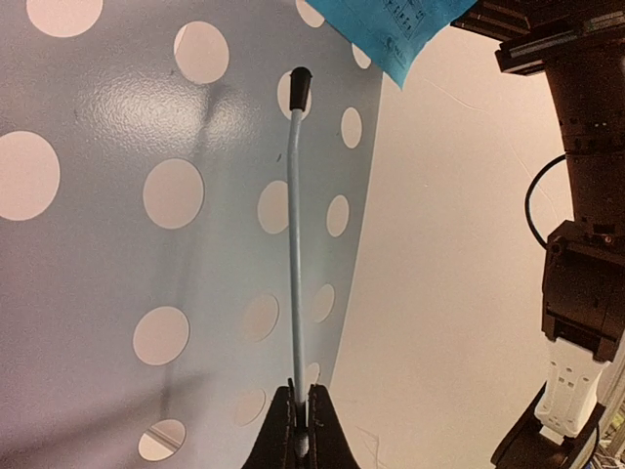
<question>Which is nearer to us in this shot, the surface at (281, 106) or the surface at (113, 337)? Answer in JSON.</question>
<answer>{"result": "surface at (113, 337)"}</answer>
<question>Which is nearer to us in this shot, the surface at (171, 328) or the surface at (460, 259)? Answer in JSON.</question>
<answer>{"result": "surface at (171, 328)"}</answer>
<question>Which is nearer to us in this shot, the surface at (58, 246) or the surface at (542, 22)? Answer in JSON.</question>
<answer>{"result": "surface at (58, 246)"}</answer>
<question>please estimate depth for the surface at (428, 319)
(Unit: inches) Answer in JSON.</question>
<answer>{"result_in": 19.5}</answer>
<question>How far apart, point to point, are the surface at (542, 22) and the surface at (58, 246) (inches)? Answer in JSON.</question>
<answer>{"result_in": 8.9}</answer>
